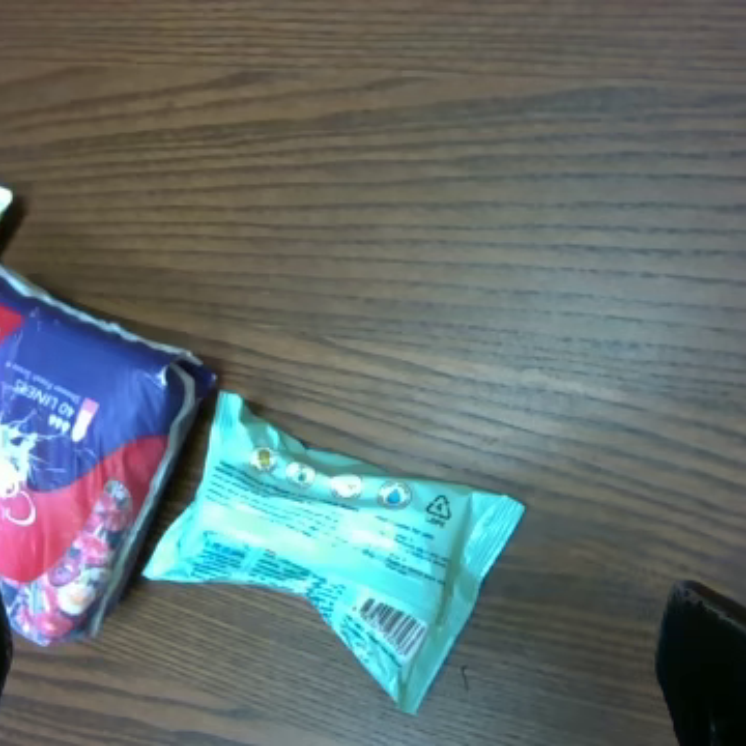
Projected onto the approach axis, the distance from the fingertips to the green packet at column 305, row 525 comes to 13.6 cm.
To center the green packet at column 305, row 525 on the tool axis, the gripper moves 1.0 cm to the left and 8.8 cm down.
